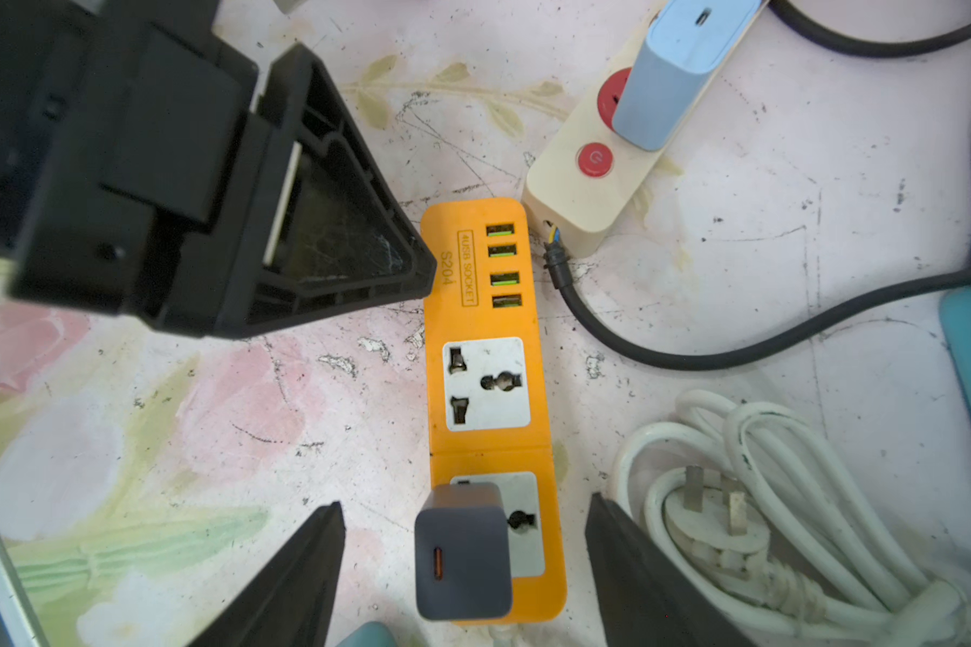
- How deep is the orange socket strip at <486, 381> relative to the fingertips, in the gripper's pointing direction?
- Roughly 60 mm
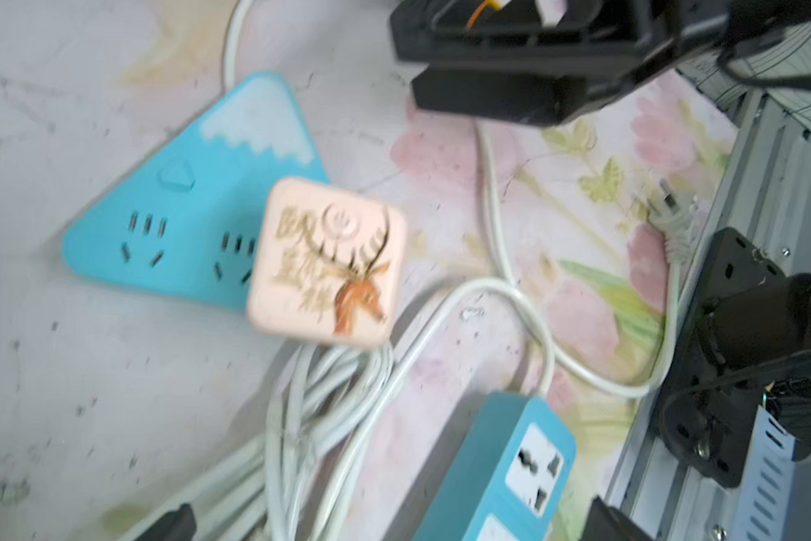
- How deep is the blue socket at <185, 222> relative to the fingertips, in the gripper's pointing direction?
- Roughly 134 mm
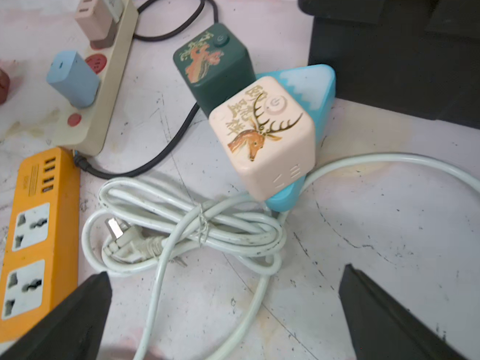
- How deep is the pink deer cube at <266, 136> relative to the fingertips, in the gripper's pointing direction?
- Roughly 76 mm
